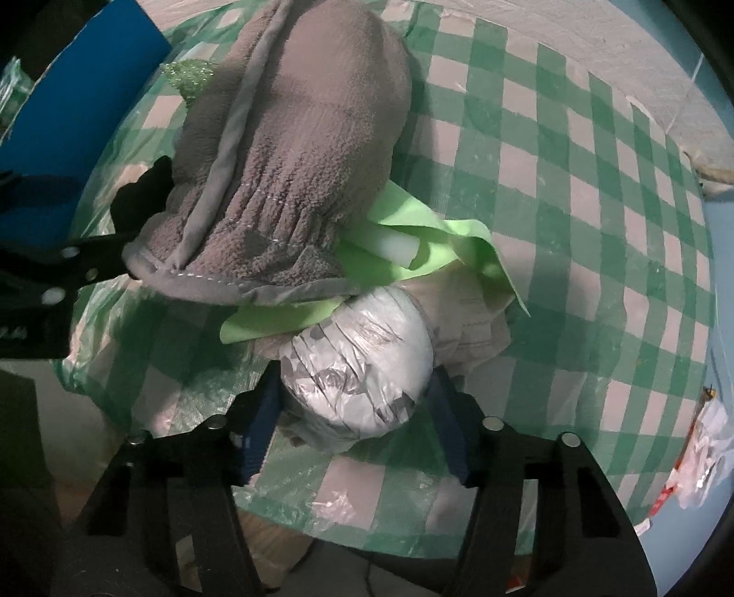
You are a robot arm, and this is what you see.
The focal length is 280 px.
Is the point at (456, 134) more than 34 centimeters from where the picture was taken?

nope

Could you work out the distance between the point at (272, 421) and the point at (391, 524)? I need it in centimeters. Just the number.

8.6

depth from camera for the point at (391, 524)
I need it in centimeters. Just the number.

10.8

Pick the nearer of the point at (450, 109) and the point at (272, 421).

point at (272, 421)

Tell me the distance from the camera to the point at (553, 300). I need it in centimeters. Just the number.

12.4

